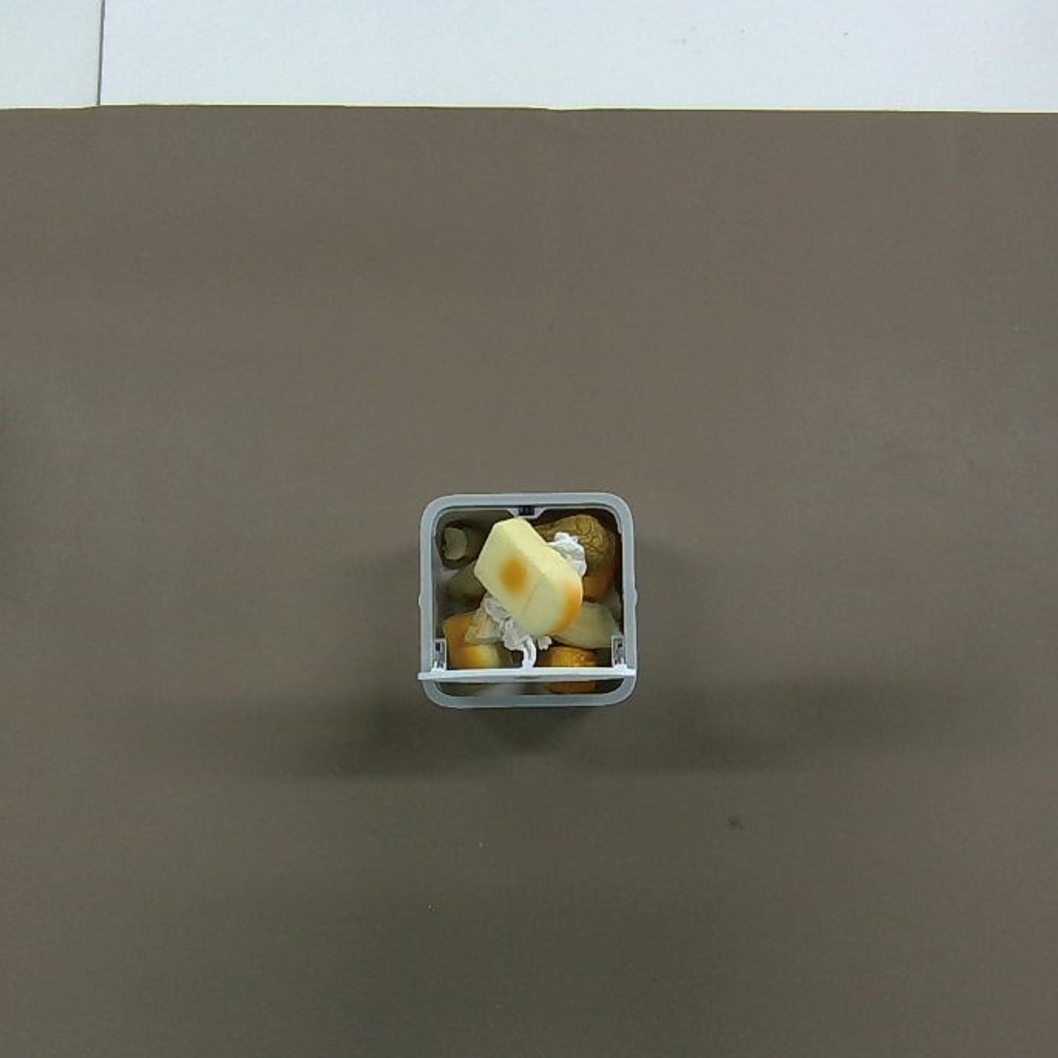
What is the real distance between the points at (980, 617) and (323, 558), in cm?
53.1
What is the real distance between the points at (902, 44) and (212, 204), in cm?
60.6
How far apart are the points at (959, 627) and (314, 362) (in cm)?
56.9
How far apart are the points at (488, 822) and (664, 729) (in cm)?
15.8
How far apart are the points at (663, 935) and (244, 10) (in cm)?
85.1
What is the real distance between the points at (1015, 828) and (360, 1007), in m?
0.531
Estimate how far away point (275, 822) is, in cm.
83.8
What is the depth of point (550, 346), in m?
0.880
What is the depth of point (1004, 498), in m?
0.857
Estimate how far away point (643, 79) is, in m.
0.911
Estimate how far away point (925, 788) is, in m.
0.839
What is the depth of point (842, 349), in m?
0.877
